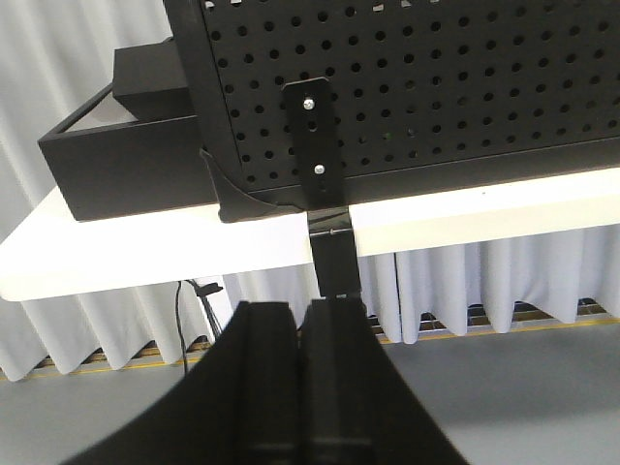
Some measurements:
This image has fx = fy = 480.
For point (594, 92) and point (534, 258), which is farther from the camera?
point (534, 258)

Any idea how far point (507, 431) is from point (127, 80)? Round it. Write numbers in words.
one hundred ten centimetres

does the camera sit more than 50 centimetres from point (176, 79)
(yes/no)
no

